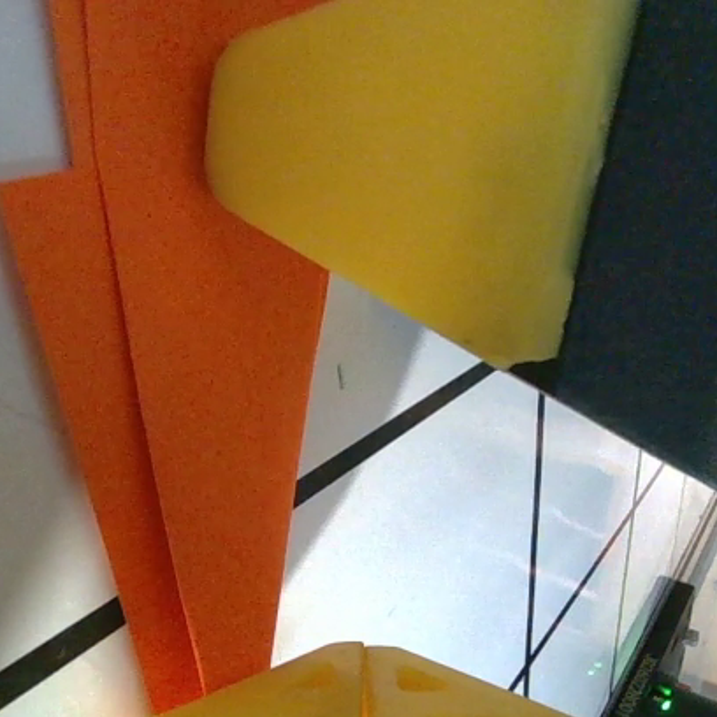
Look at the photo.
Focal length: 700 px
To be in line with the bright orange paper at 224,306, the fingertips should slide 1.5 cm left.
